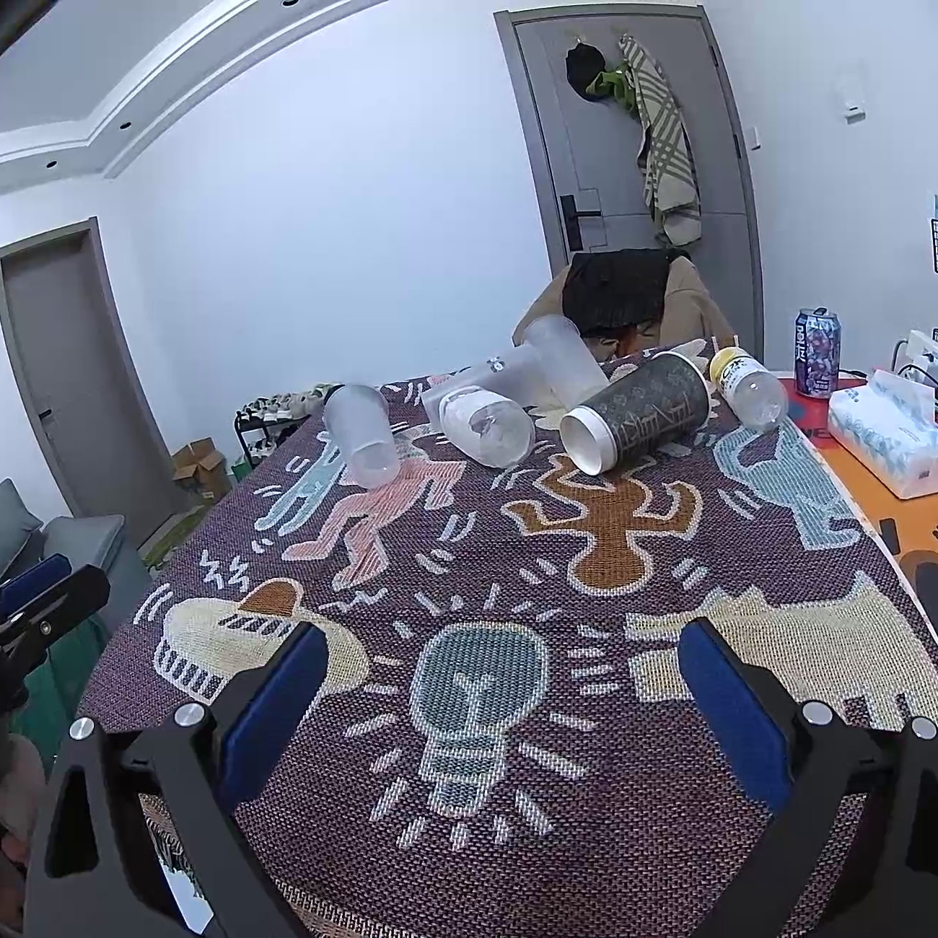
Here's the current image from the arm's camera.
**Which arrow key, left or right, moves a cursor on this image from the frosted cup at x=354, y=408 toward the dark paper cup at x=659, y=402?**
right

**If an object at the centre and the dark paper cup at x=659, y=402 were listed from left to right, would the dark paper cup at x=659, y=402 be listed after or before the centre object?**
after

